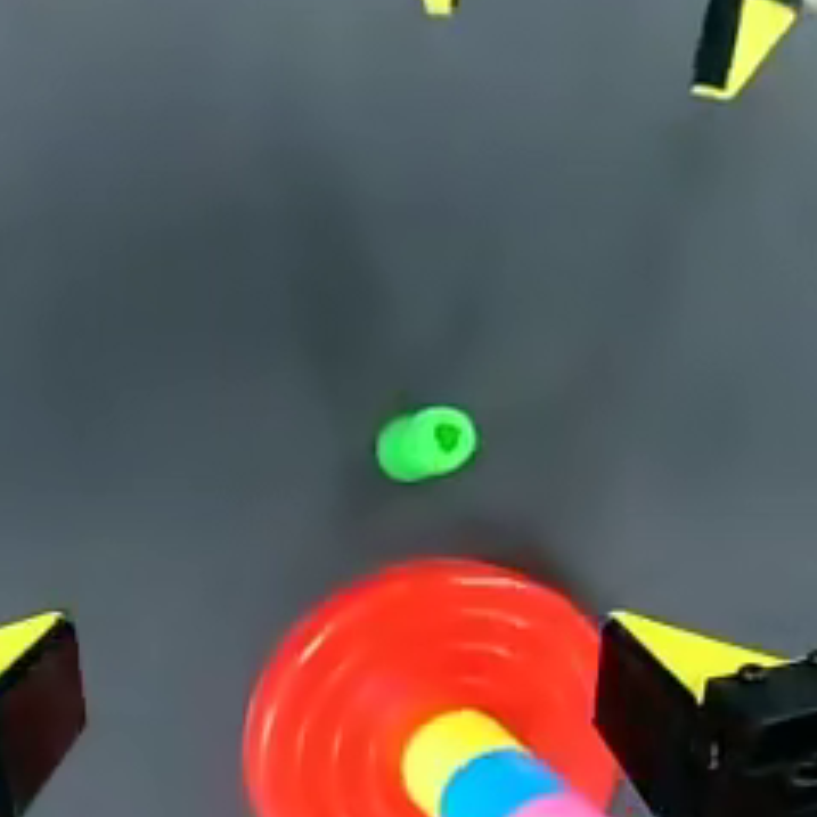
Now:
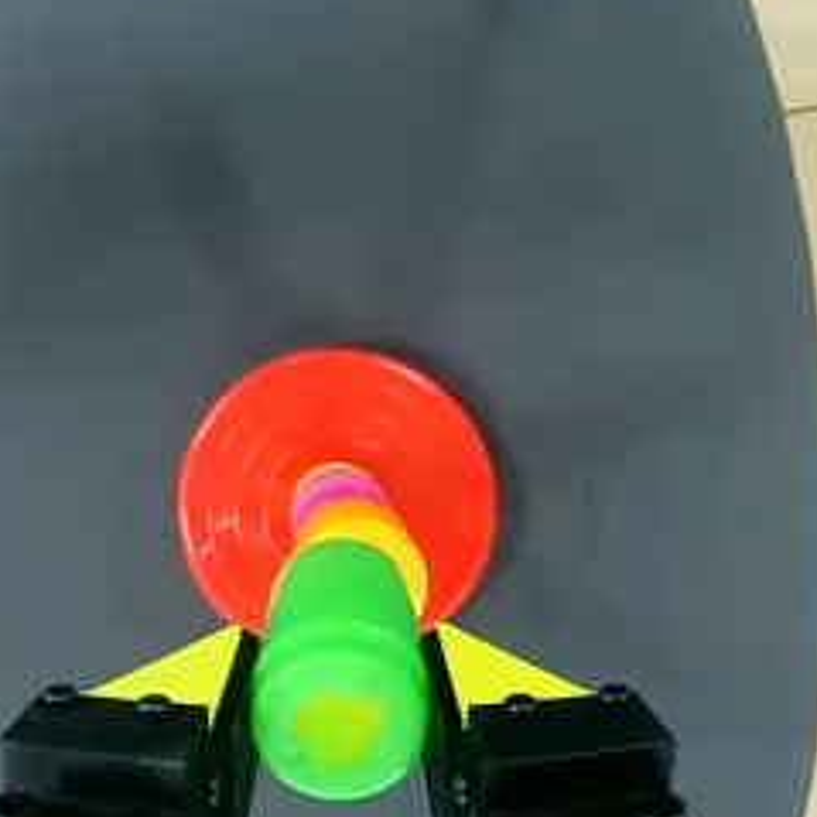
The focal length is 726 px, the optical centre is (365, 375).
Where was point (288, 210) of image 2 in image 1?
[440, 370]
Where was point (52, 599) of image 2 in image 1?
[58, 808]
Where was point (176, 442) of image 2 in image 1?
[254, 649]
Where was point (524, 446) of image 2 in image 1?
hidden
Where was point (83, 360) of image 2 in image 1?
[140, 519]
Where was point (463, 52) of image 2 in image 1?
[650, 210]
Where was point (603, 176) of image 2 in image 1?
[767, 386]
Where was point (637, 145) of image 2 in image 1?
[800, 354]
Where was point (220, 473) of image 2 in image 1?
[321, 708]
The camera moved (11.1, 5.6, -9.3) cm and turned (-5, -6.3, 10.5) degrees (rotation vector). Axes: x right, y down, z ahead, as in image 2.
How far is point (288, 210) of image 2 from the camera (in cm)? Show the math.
In image 1: (440, 370)
Lens distortion: small
Corrected for the turn = (440, 370) rotated by (5, 6.3, -10.5) degrees = (514, 285)
Disparity in x = 514 - 288 = 226 px
Pixels from centre = 514 - 365 = 149 px
Depth = (focal length * move right - pixels from centre * move ahead) / disparity = (726 * 11.1 - 149 * (-9.3)) / 226 = (8058.6 - (-1385.7)) / 226 = 9444.3 / 226 = 41.8 cm
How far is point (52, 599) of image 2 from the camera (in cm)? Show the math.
In image 1: (58, 808)
Lens distortion: too large to triangulate
Depth ≈ 37.8 cm
